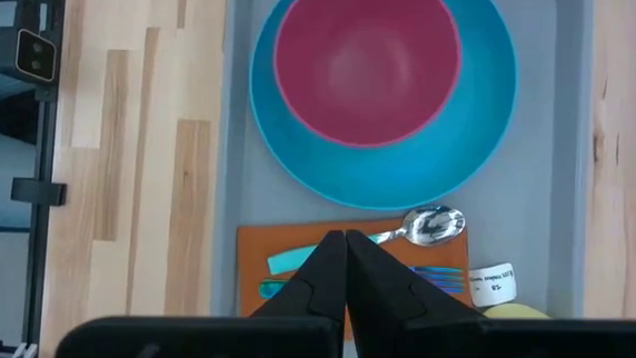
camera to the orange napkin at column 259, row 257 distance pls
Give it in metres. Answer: 0.370
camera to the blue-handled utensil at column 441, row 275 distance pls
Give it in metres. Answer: 0.356
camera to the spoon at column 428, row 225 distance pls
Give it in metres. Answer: 0.353
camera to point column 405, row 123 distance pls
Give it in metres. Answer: 0.328
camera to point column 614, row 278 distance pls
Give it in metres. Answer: 0.365
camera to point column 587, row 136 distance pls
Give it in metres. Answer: 0.348
